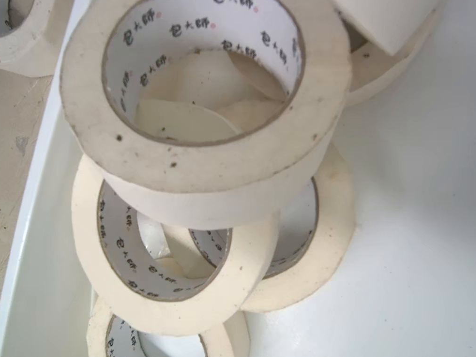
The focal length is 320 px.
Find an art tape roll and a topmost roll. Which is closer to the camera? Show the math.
Art tape roll: pixel (21, 49), depth ≈ 24.7 cm
Topmost roll: pixel (200, 1), depth ≈ 14.8 cm
Depths: 14.8 < 24.7
Closer to the camera: topmost roll
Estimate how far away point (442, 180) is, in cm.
18.5
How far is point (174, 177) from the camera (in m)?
0.110
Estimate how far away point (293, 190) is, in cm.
12.4
